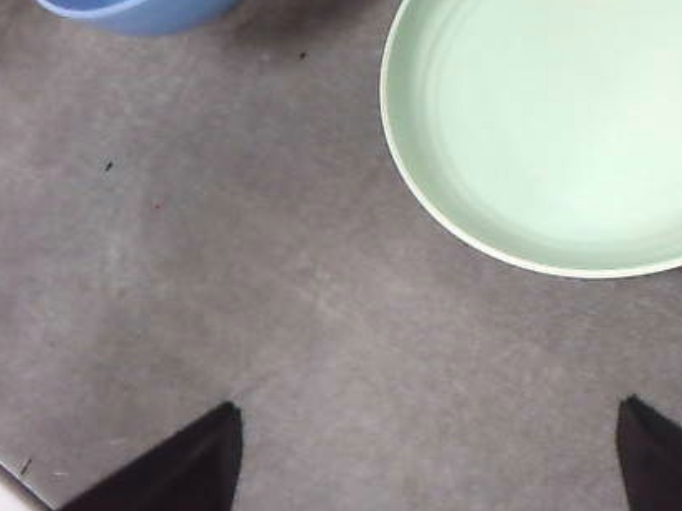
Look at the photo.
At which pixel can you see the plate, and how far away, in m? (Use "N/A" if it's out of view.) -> (623, 65), 0.328 m
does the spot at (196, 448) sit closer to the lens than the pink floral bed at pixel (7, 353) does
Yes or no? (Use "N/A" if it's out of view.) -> N/A
